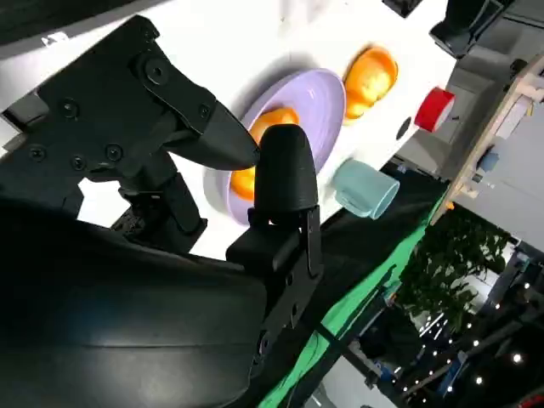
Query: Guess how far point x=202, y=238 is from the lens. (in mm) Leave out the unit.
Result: 378
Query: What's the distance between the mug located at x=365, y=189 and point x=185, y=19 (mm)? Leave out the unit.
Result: 409
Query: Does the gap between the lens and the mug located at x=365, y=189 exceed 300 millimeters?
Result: yep
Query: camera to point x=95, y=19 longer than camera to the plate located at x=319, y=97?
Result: nope
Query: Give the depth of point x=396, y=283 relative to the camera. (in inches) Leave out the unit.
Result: 64.0
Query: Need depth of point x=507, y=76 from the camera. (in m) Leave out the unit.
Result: 1.914
